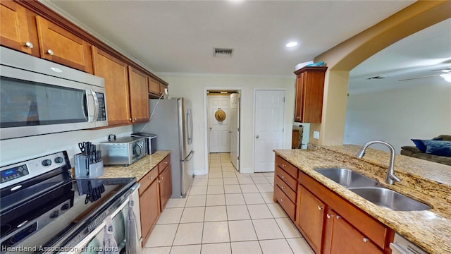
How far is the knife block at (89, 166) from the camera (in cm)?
145.9
